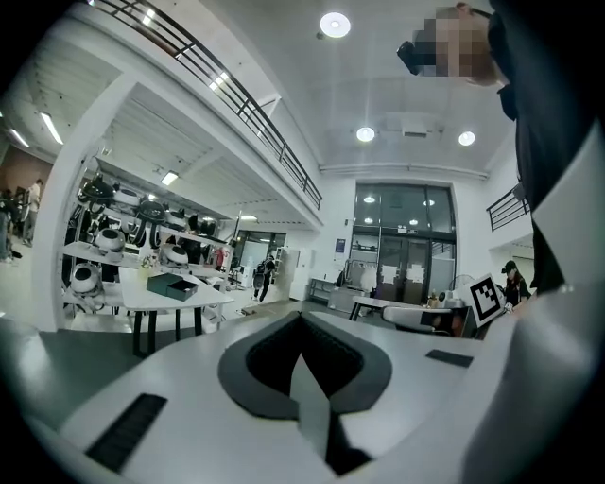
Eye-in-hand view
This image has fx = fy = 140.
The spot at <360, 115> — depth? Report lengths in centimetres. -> 277.2 centimetres
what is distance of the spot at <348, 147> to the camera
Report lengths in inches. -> 155.5 inches
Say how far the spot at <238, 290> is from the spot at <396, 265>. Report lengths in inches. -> 217.0 inches
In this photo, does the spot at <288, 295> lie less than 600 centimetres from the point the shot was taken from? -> yes
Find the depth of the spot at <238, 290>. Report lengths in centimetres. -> 496.4 centimetres
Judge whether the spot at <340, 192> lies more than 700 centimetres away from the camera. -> no
